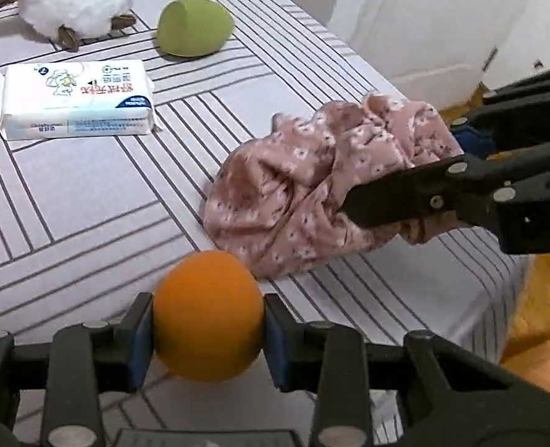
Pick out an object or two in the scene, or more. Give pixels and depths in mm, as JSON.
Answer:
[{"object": "orange sponge ball", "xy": [207, 332], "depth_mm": 127}, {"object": "tissue pack", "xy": [76, 97], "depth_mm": 210}]

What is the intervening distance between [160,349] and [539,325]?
1297 millimetres

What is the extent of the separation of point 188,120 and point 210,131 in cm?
1.5

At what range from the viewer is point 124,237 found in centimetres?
19.7

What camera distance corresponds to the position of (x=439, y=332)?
0.718 ft

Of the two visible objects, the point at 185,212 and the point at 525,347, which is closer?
the point at 185,212

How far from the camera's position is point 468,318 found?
0.23 meters

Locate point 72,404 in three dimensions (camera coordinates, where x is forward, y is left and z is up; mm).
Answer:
(67, 32, -31)

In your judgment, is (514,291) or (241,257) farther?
(514,291)

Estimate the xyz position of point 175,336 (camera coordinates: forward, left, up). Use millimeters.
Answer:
(129, 28, -33)

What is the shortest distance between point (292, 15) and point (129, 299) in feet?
0.96

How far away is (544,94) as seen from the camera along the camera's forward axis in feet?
0.55

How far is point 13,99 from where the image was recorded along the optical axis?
0.20 m

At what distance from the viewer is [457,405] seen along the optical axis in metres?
0.07

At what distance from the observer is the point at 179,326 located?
0.13 metres

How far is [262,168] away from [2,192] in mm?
122

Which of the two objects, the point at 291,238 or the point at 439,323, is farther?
the point at 439,323

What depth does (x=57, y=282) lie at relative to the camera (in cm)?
17.5
